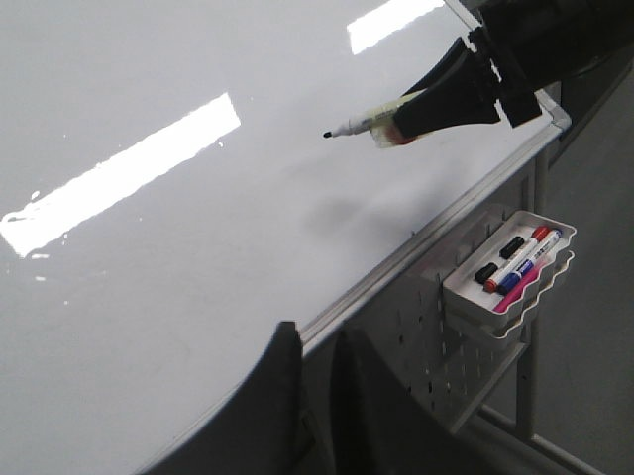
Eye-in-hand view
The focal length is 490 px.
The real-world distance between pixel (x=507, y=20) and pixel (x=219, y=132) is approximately 25.0 centimetres.
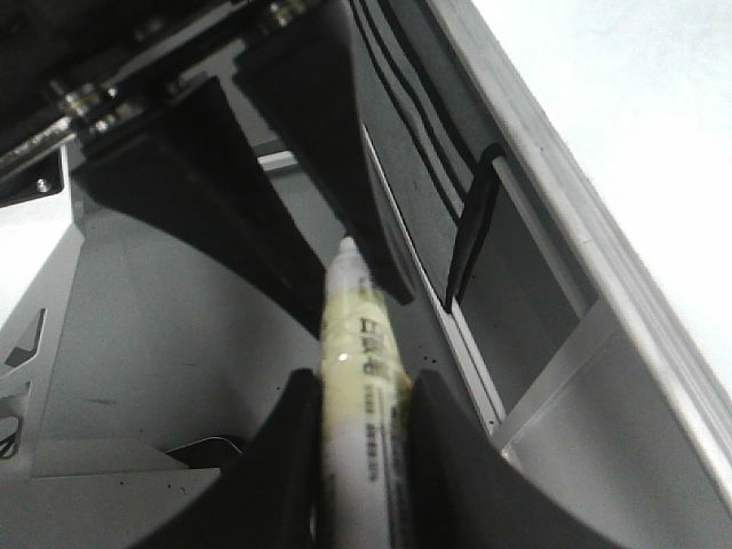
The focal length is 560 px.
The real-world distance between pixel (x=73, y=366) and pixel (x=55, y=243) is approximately 86.2 centimetres.
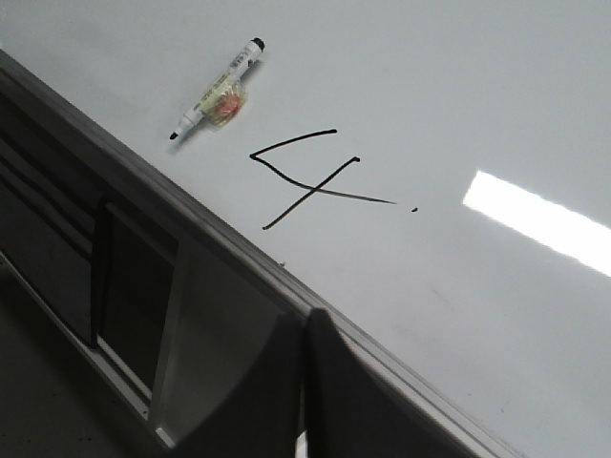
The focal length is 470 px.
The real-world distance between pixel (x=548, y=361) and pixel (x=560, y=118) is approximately 19.1 centimetres.
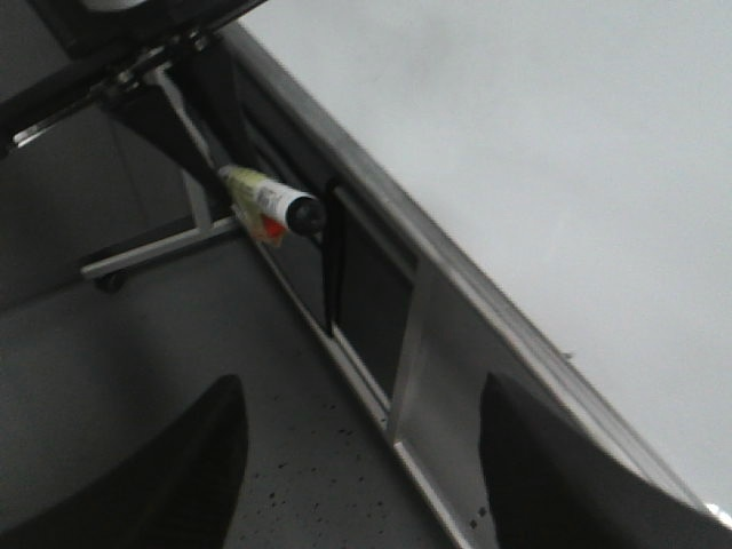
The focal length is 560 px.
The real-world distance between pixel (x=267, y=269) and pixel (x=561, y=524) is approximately 133.7 centimetres.
